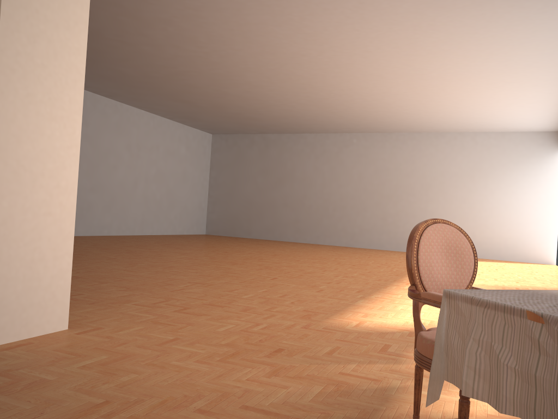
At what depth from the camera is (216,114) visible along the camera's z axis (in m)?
15.4

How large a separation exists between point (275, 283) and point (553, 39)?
19.4 ft

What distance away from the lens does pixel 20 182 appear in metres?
3.00

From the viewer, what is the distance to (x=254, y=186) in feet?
60.7

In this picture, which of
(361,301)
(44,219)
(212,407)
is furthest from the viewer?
(361,301)

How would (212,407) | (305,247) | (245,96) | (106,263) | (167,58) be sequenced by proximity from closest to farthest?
(212,407) < (106,263) < (167,58) < (245,96) < (305,247)

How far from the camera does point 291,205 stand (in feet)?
58.6

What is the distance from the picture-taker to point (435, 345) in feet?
5.44

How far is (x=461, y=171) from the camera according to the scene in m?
15.5

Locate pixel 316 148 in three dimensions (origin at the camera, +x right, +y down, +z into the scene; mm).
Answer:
(1374, -2437, 17528)

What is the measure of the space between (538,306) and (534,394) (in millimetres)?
252

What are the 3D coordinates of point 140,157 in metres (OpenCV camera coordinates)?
(-4.43, -1.86, 15.49)

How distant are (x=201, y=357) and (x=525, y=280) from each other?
26.2ft

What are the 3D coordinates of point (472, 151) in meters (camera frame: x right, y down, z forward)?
(6.18, -2.02, 15.42)

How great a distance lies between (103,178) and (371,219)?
28.8ft

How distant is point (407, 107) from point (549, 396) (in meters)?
12.3

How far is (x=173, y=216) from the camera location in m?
17.3

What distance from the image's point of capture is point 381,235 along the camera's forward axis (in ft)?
54.2

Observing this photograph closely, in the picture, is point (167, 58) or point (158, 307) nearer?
point (158, 307)

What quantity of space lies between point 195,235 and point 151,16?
10.9 meters

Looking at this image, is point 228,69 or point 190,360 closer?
point 190,360

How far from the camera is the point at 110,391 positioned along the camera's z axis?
2313 mm
